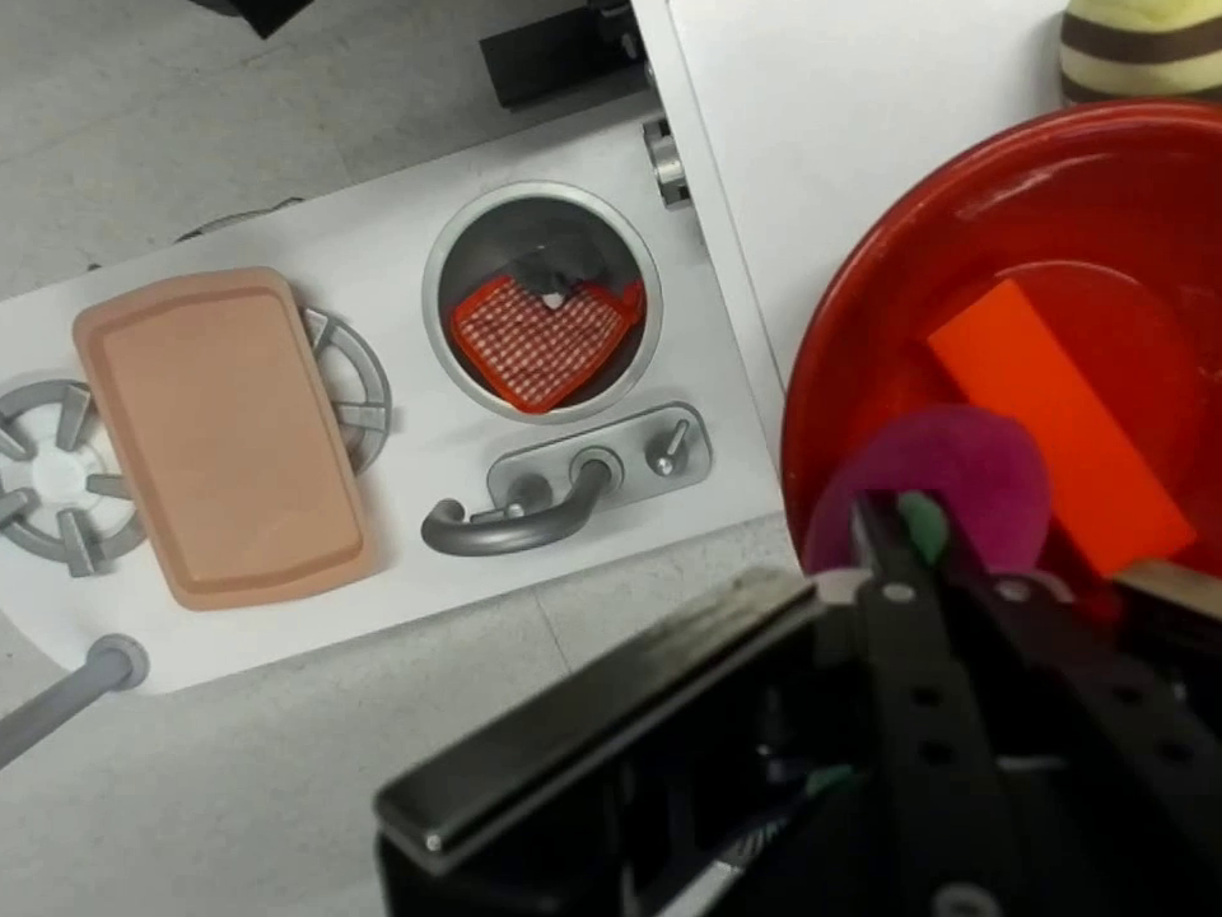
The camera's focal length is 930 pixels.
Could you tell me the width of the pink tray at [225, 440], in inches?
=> Best guess: 6 in.
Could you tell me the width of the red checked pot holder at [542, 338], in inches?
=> Best guess: 4 in.
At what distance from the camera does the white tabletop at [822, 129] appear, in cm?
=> That's 25 cm.
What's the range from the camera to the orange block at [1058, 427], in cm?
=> The depth is 25 cm.
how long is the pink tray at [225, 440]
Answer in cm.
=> I'd say 23 cm.
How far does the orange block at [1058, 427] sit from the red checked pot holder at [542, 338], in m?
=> I'd say 0.46 m.
